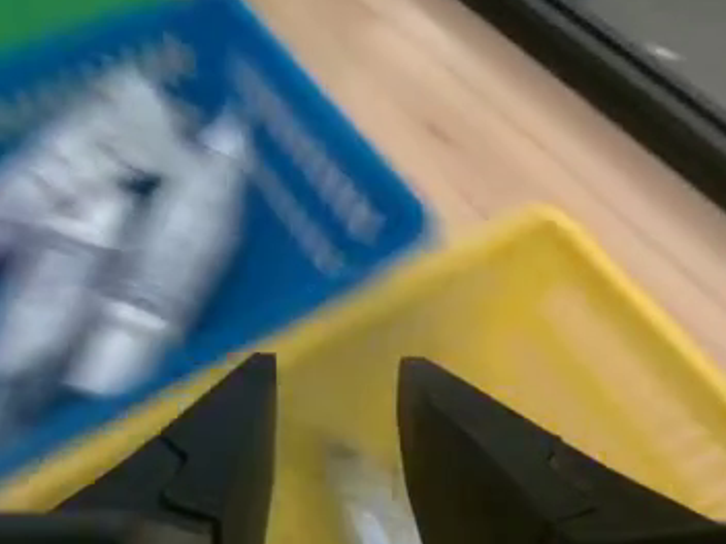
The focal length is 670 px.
Measured from the camera, the farther of the silvery tube seen at (378, 522) and the surface at (108, 200) is the surface at (108, 200).
The yellow bin seen at (623, 365) is at a depth of 173 mm.
Looking through the camera, the surface at (628, 151) is about 273 mm away.
Along the camera's viewing axis, the surface at (580, 87) is 287 mm out.
